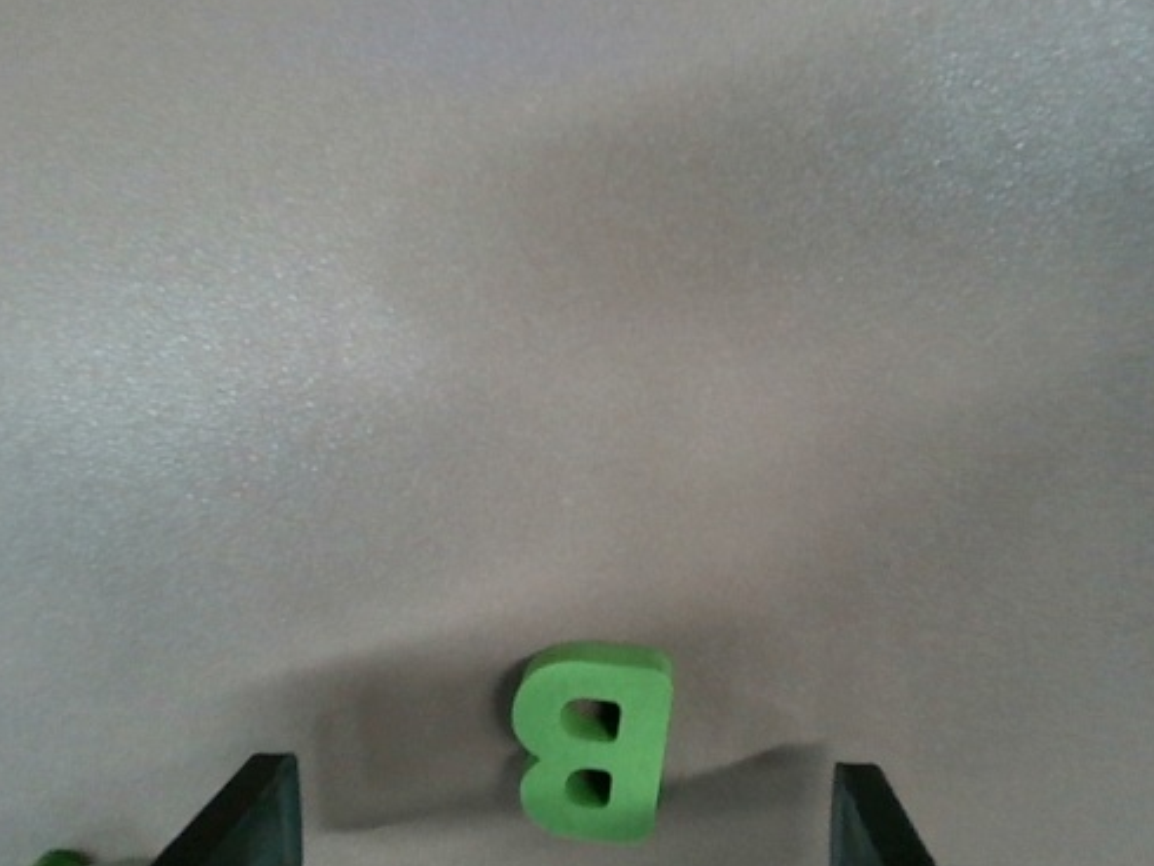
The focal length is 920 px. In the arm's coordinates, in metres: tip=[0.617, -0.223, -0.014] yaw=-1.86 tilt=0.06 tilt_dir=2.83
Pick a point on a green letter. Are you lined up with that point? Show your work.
Green letter: pixel (594, 700)
Going straight down, the gripper lands at: (567, 806)
Gap right in the image: about 0.006 m
Gap up in the image: about 0.024 m
Image right, in the arm's axes = (cos(yaw), sin(yaw)) = (cos(-1.86), sin(-1.86)) = (-0.285, -0.958)
Image up, in the arm's axes = (-sin(yaw), cos(yaw)) = (0.958, -0.285)
Move = gap right * image right + gap up * image up = 0.006 * (-0.285, -0.958) + 0.024 * (0.958, -0.285) = (0.021, -0.013) m
New position = tip + move = (0.617, -0.223) + (0.021, -0.013) = (0.638, -0.236) m
Length of the move = sqrt(0.021^2 + (-0.013)^2) = 0.025 m
Lined up (within 0.02 m)? 0.025 >= 0.02, so no
